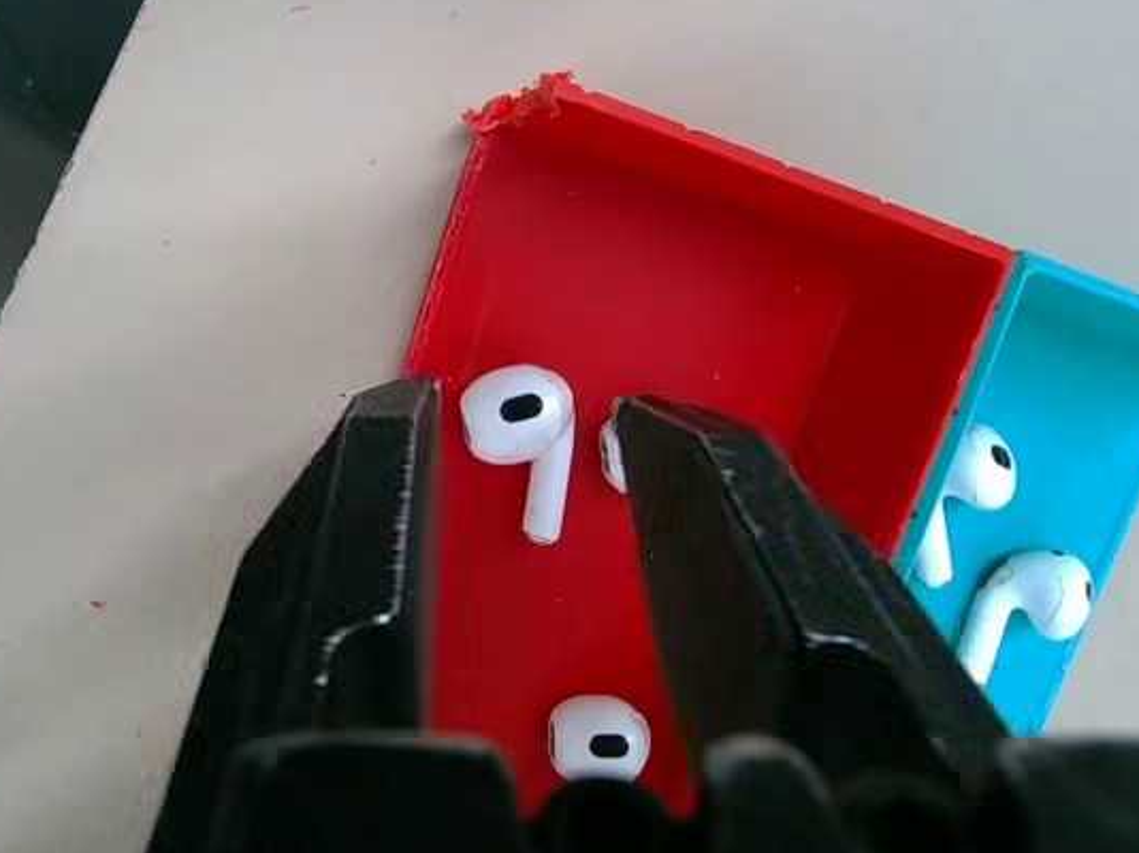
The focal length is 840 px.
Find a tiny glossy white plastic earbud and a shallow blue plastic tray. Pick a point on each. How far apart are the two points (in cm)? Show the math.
Tiny glossy white plastic earbud: pixel (598, 734), depth ≈ 14.0 cm
Shallow blue plastic tray: pixel (1067, 378), depth ≈ 14.6 cm
Difference across the image ≈ 10.3 cm
Depth difference = 14.6 − 14.0 = 0.6 cm
Straight-line distance = √(difference across the image² + depth difference²) = √(10.3² + 0.6²) = 10.3 cm
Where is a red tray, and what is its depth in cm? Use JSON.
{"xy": [632, 254], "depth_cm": 13.7}
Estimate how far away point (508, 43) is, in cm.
13.1
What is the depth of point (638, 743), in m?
0.141
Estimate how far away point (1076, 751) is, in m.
0.050
